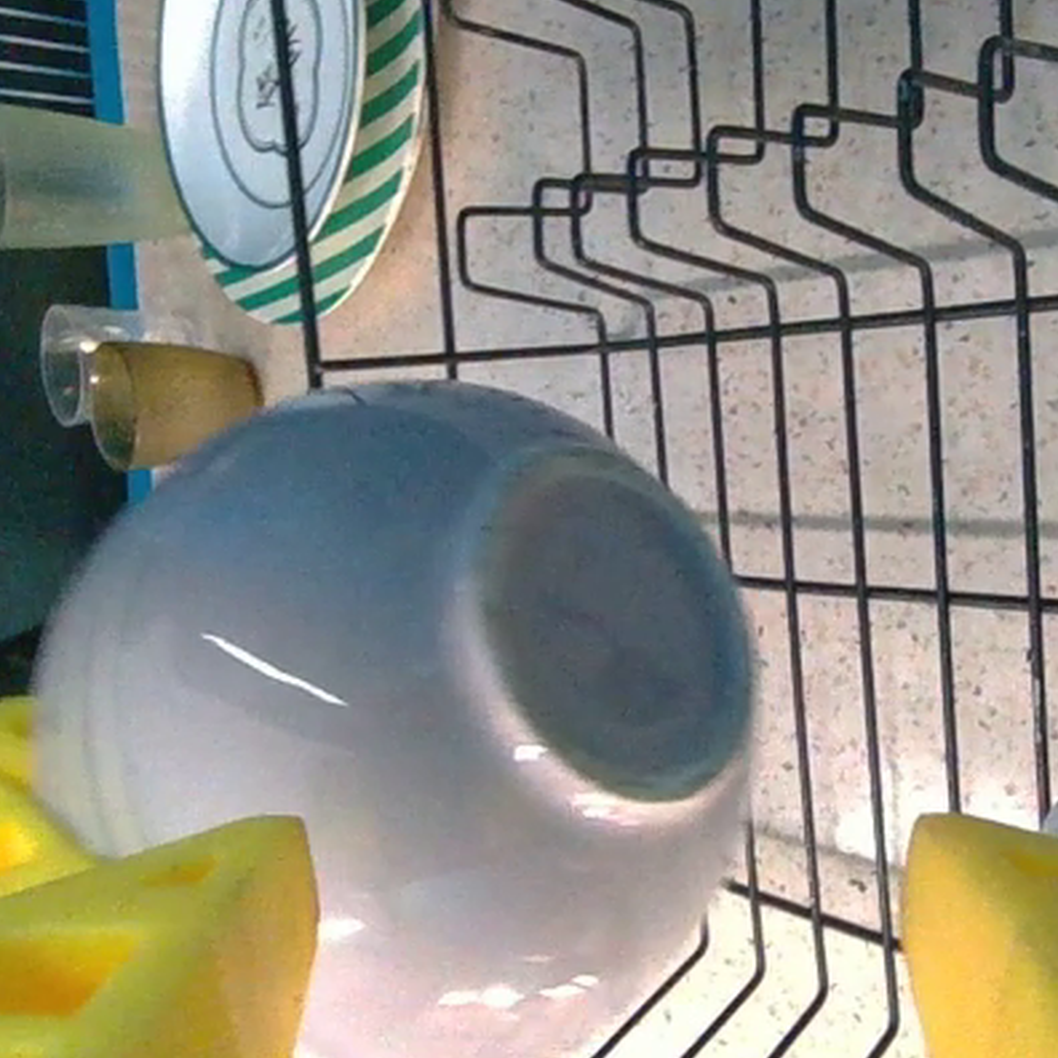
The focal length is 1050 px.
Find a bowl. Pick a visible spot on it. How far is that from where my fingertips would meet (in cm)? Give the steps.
Where the fingertips would meet: at (607, 869), depth ≈ 9.3 cm
Bowl: at (412, 618), depth ≈ 12.3 cm
Forward = object depth - fingertip depth = 12.3 - 9.3 = 3.0 cm
Right of the fingertips ≈ -2.2 cm
Down from the fingertips ≈ -1.8 cm
Total distance = √(forward² + right² + down²) = √(3.0² + (-2.2)² + (-1.8)²) = 4.1 cm
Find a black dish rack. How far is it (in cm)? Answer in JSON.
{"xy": [709, 102], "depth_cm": 35.4}
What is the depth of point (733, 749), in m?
0.142
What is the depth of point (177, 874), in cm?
7.9
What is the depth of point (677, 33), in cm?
36.1
